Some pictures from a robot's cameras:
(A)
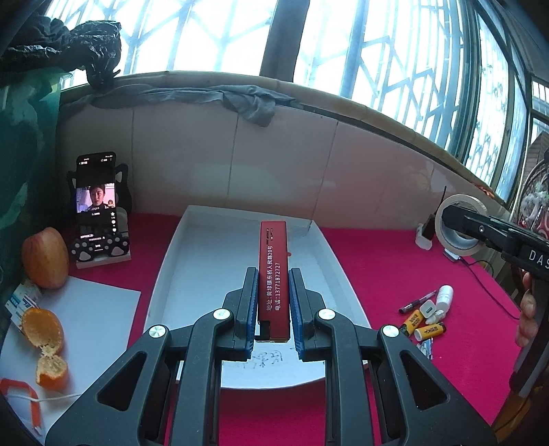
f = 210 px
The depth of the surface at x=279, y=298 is 11 cm.
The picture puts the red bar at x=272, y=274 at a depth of 12 cm.
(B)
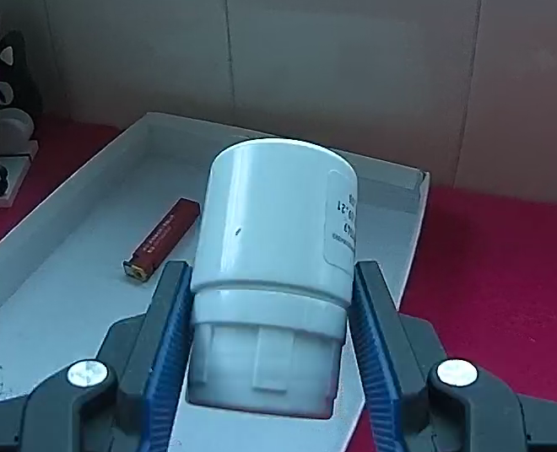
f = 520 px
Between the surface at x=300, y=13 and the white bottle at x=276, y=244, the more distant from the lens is the surface at x=300, y=13.
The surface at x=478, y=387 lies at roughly 8 cm from the camera.
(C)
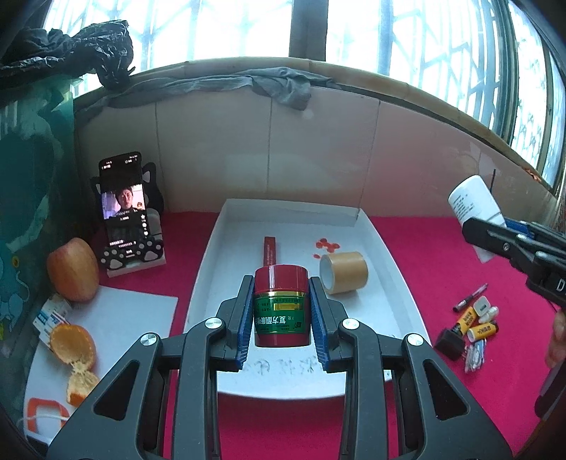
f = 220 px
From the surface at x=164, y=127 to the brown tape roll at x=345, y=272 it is 36 cm.
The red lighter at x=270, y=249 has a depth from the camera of 32 cm.
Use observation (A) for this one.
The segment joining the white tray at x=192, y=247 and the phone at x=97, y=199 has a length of 18 cm.
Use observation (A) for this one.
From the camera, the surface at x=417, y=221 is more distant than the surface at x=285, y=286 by 48 cm.
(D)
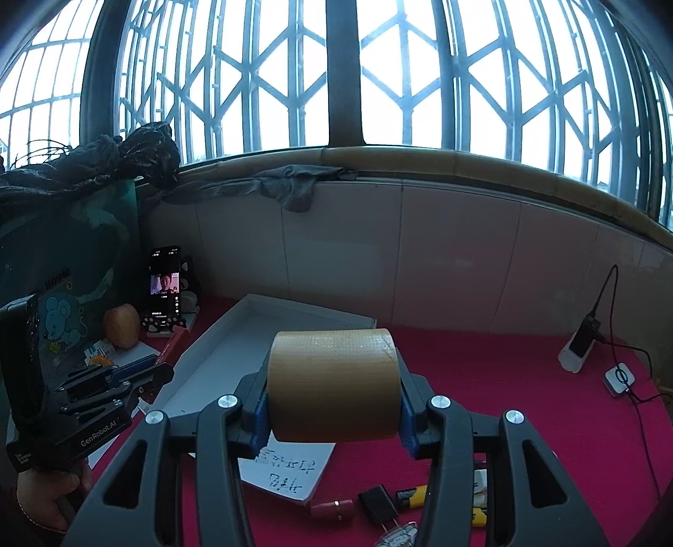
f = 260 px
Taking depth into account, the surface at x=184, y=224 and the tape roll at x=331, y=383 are 53 cm apart.
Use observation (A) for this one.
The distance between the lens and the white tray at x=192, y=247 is 34 cm.
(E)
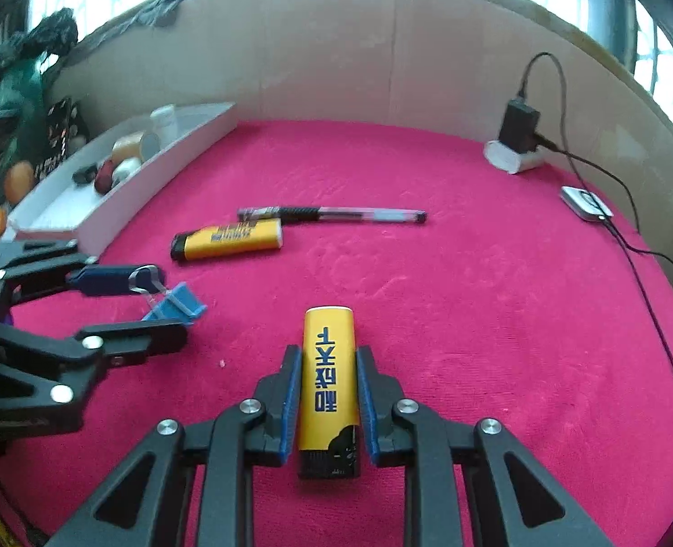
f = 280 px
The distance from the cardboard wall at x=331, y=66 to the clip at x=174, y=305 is 38 cm.
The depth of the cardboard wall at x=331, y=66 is 32 cm.
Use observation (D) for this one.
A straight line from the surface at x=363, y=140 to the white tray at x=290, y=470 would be 53 cm long.
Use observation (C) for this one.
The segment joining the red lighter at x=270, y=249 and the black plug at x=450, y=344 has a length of 29 cm.
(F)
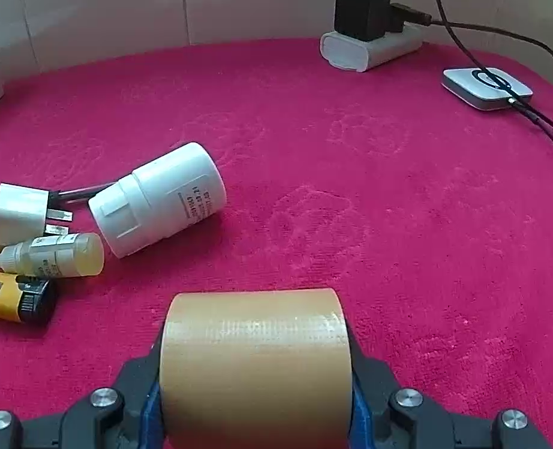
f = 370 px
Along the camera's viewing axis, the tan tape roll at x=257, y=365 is 9 cm out.
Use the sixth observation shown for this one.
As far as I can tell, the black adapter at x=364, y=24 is 29 cm from the camera.
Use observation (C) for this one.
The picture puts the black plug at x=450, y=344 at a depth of 18 cm.
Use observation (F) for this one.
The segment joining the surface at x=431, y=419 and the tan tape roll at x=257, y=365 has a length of 4 cm.
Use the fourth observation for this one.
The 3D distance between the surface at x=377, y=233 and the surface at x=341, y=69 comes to 35 cm.
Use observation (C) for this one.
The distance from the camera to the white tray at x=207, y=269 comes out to 26 cm.
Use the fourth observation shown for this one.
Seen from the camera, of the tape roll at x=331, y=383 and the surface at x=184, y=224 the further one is the surface at x=184, y=224.
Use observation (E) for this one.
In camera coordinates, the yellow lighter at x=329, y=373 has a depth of 11 cm.
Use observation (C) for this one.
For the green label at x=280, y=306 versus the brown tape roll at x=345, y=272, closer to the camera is the green label.
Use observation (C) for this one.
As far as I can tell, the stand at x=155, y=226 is 32 cm from the camera.
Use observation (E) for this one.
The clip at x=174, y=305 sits 12 cm from the camera.
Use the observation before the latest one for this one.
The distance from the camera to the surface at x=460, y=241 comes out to 20 cm.
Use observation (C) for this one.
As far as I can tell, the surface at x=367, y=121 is 34 cm from the camera.
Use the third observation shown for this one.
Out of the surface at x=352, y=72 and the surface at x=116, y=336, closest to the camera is the surface at x=116, y=336.
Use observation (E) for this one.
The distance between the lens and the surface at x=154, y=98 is 35 cm.
